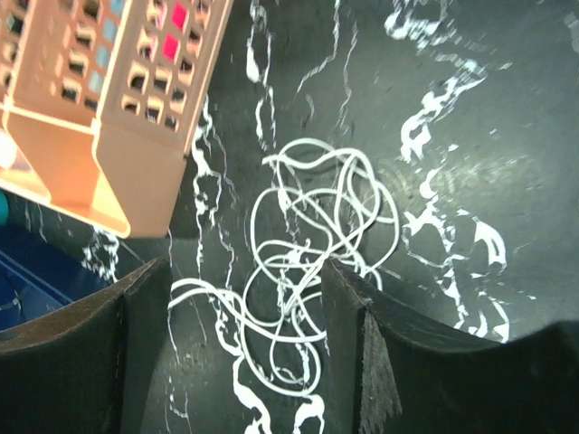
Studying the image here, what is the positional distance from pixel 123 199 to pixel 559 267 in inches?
10.00

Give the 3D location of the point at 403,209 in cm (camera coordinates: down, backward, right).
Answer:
(-0.5, -24.3, 6.8)

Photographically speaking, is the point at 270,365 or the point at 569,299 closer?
the point at 569,299

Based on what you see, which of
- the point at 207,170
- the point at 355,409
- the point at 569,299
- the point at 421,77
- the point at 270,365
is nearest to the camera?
the point at 355,409

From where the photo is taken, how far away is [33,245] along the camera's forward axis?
0.323m

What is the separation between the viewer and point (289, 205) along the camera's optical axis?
0.266 meters

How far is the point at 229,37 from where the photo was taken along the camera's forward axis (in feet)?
0.953

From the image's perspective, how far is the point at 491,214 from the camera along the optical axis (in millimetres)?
228

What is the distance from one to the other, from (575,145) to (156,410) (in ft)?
1.063

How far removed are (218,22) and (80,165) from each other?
15.3 centimetres

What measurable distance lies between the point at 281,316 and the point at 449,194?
13.0 centimetres

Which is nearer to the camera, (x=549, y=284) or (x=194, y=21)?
(x=549, y=284)

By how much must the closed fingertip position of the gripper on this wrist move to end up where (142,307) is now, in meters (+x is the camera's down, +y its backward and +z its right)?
(0.007, 0.039, -0.024)

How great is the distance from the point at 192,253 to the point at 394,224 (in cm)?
14.6

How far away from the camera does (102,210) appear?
1.035 feet

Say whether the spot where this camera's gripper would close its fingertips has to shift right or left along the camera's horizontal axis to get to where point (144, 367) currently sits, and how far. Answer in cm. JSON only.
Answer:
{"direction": "left", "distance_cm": 2.5}

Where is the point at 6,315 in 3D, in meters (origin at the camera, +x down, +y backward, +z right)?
(0.093, -0.351, -0.268)

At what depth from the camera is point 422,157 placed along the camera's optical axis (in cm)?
24.1

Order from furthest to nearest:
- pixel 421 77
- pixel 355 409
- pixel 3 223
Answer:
1. pixel 3 223
2. pixel 421 77
3. pixel 355 409

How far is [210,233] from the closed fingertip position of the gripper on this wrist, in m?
0.144

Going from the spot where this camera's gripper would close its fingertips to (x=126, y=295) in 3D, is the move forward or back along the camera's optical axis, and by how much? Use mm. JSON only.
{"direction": "back", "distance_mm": 50}

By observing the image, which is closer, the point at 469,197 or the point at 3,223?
the point at 469,197

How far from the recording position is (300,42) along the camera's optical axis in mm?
272

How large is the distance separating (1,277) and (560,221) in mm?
446

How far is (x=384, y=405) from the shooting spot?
75 mm

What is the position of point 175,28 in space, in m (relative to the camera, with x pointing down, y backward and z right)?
(-0.121, -0.247, -0.074)

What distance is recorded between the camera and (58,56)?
26.1cm
